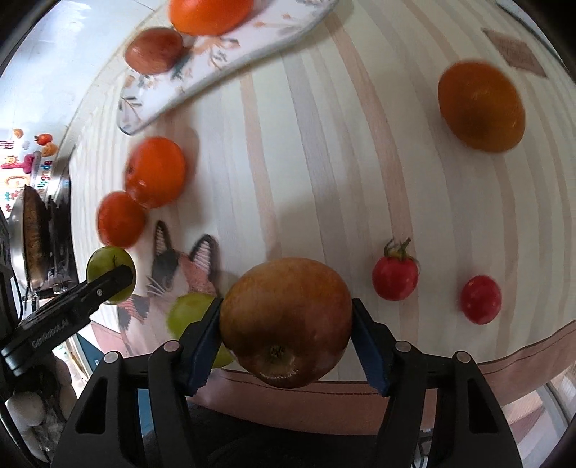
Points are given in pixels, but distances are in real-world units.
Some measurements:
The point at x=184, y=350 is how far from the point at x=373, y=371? 7.2 cm.
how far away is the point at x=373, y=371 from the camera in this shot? 6.9 cm.
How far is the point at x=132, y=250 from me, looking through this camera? 22.2 cm.
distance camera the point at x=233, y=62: 13.4 cm.
